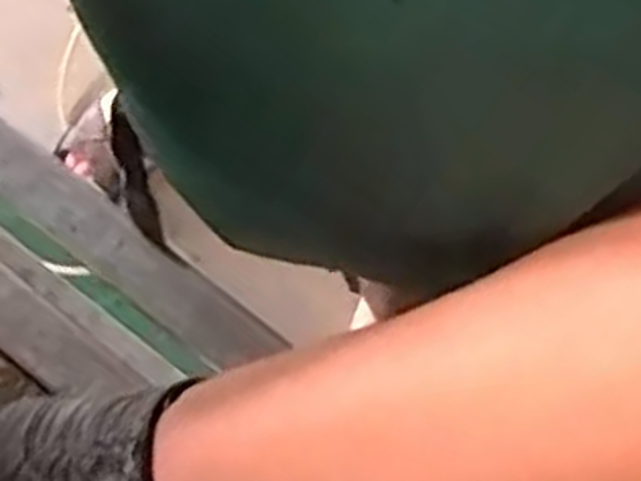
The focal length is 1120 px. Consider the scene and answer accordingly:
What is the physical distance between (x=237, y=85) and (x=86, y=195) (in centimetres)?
29.2

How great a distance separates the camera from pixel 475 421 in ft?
0.925

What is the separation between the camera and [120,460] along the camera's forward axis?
34.0cm

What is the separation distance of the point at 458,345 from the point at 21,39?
4.179 feet

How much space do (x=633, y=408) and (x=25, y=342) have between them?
39.7cm

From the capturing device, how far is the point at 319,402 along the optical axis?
0.315m

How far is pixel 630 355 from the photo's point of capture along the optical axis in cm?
25.7

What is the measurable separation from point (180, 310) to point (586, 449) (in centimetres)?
35.1

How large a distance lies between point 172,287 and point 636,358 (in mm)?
365

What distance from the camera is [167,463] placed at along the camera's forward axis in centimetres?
33.1

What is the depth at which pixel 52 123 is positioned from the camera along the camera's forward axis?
138.7 centimetres

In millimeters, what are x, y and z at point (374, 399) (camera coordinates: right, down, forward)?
(14, 42, 303)

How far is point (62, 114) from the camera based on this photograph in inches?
54.59

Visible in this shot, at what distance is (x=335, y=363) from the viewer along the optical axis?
32.4cm

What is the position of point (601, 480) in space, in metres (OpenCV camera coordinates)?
(0.064, 0.055, 0.265)

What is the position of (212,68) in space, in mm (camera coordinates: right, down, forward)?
(-31, -49, 320)

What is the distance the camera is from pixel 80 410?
14.17 inches
